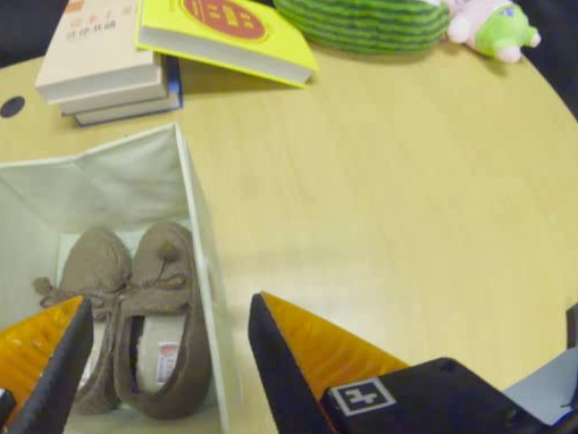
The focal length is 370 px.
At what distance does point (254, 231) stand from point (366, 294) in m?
0.15

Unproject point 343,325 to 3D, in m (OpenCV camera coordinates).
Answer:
(0.062, 0.127, 0.370)

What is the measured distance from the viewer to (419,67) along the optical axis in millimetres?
571

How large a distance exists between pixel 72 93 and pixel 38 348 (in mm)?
433

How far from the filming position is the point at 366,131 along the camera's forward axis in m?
0.49

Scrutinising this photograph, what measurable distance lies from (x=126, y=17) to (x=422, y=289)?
568mm

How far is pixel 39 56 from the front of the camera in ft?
1.99

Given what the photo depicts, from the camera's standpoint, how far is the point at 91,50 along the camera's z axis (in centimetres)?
39.2

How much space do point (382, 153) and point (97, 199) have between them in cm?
35.0

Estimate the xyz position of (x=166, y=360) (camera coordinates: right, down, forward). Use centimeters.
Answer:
(-10.9, 16.9, 33.4)

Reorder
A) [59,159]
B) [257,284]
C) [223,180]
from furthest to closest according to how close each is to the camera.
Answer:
1. [223,180]
2. [257,284]
3. [59,159]

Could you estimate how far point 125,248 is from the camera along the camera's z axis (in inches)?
14.70

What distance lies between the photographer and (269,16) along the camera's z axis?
0.52 metres

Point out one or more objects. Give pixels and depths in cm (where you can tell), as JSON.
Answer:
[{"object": "small pink-and-green plush toy", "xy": [493, 25]}, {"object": "white fabric storage box", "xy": [22, 195], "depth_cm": 28.9}, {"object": "yellow book", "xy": [220, 25], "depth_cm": 43.1}, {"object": "watermelon-slice plush", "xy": [362, 14], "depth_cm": 46.5}]

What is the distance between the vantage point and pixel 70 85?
382 mm

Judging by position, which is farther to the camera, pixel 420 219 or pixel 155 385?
pixel 420 219

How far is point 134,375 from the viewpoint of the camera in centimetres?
31.7

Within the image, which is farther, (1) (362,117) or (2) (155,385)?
(1) (362,117)
